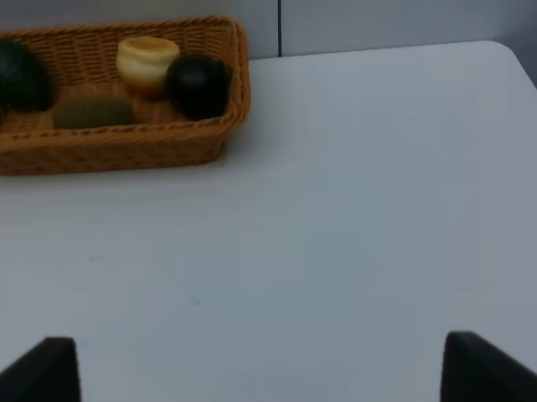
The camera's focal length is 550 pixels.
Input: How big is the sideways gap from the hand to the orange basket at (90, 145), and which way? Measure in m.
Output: left 0.139
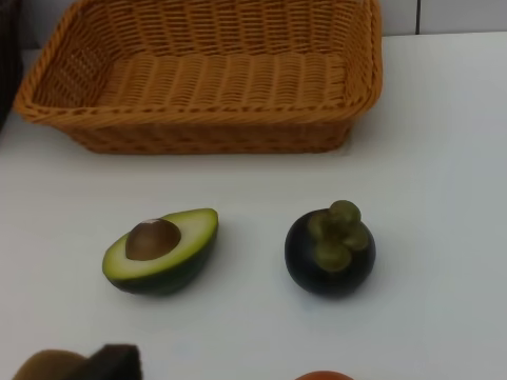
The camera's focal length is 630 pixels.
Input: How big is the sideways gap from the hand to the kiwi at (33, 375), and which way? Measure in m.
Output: left 0.177
